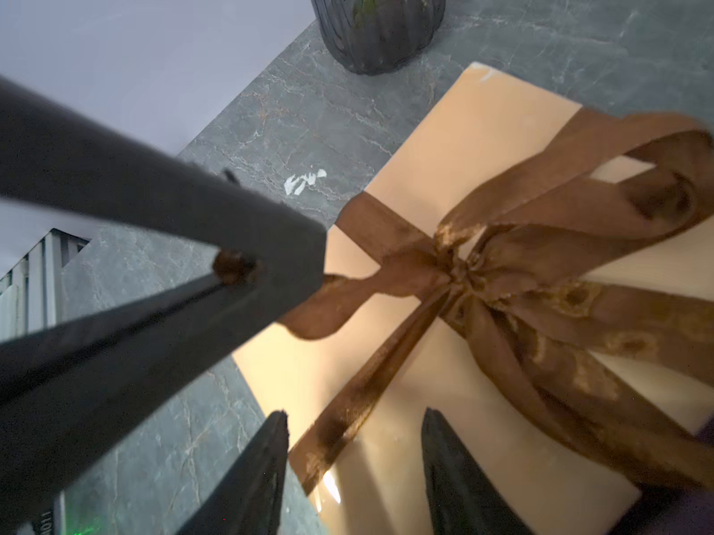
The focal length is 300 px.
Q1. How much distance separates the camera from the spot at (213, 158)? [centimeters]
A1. roughly 29.7 cm

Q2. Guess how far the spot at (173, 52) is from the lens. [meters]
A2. roughly 0.300 m

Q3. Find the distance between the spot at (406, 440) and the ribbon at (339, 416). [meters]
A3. roughly 0.024 m

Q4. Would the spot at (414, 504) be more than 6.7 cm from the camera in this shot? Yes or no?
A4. yes

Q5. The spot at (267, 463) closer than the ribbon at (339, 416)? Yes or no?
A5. yes

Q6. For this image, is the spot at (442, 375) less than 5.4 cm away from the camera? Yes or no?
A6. no

